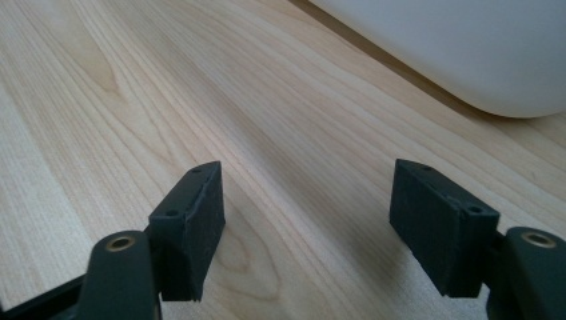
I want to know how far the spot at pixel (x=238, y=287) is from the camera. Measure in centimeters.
9.4 cm
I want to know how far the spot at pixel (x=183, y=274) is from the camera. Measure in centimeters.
6.3 cm
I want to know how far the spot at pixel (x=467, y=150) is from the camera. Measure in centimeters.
12.0 cm
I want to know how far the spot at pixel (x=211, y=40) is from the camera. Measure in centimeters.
15.7 cm
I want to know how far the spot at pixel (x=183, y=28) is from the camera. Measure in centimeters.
16.3 cm
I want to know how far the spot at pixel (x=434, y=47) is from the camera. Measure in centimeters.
11.6 cm
